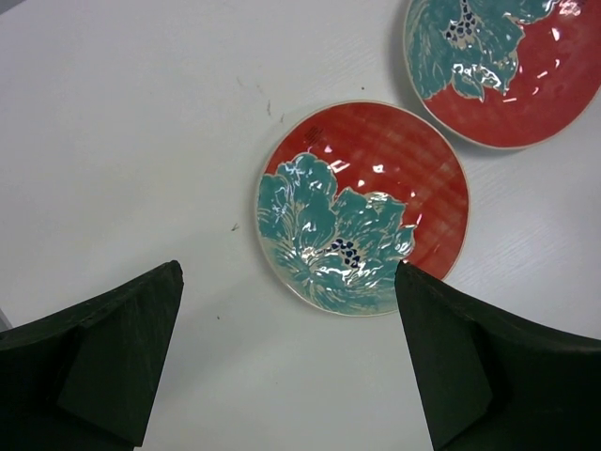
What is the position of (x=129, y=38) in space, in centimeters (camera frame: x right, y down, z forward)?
(-17.7, -18.9, 36.8)

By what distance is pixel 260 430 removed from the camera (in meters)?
0.401

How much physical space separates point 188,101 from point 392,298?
0.290 metres

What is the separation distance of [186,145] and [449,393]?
34.7 cm

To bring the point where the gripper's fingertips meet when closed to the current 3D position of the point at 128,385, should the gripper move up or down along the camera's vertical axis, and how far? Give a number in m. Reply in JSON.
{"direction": "down", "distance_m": 0.027}

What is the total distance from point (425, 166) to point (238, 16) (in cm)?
24.5

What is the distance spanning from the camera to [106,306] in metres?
0.098

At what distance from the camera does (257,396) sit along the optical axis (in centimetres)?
39.8

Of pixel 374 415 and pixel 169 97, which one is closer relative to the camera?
pixel 169 97

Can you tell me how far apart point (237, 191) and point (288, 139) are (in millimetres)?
77

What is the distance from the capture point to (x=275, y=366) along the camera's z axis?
0.397 m

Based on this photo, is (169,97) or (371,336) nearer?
(169,97)

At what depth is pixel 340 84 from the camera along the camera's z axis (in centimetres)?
38.2

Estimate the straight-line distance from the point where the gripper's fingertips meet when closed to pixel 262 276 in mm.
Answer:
246

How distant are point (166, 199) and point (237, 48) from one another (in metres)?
0.171

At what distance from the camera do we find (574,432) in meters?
0.057

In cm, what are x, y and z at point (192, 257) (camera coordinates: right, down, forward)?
(-11.6, 3.4, 38.5)

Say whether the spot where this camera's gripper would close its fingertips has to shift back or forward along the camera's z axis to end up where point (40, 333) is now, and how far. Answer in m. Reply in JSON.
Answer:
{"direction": "back", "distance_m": 0.069}

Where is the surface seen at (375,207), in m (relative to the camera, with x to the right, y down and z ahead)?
(0.073, -0.019, 0.382)

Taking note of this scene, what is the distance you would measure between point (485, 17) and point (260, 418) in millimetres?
487

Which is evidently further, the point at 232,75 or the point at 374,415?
the point at 374,415

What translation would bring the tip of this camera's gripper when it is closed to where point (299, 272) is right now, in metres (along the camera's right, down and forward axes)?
(0.001, 0.028, 0.223)

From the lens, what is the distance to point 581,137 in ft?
1.298

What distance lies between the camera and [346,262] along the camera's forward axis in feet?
1.256

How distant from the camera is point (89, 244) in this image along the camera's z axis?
37.8 cm
